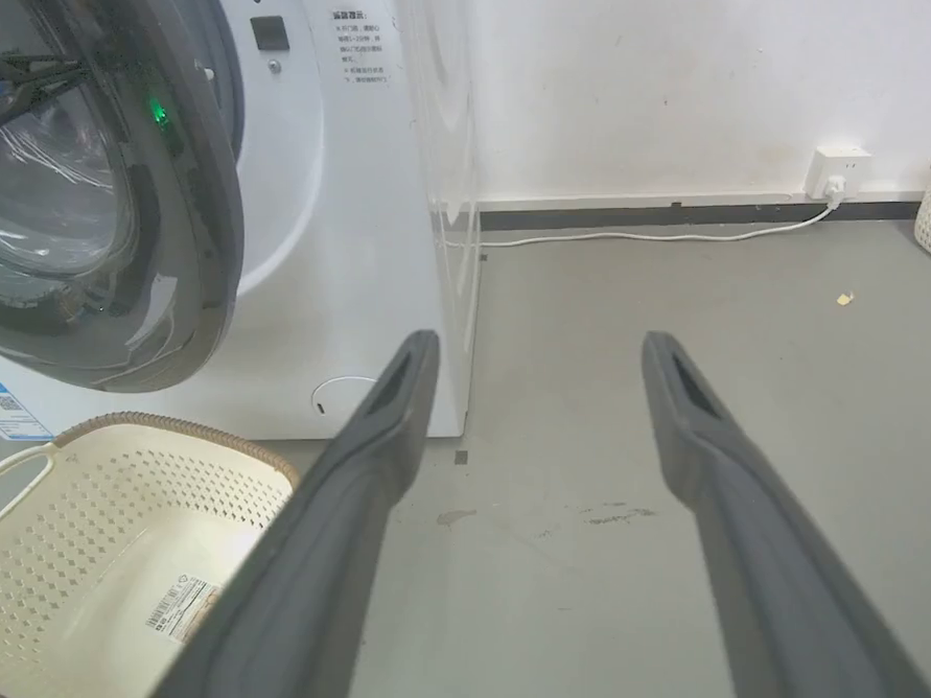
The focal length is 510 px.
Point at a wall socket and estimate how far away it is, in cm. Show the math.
Position in the image: (837, 161)
Edge pixels: (808, 172), (868, 172)
Size in the image = 868 - 808 = 60 px
Actual size: about 11.5 cm
Depth = focal length * actual size / size in the image = 510 * 11.5 / 60 = 97.8 cm
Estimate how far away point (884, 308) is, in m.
0.85
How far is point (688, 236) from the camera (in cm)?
102.5
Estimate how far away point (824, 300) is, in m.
0.88
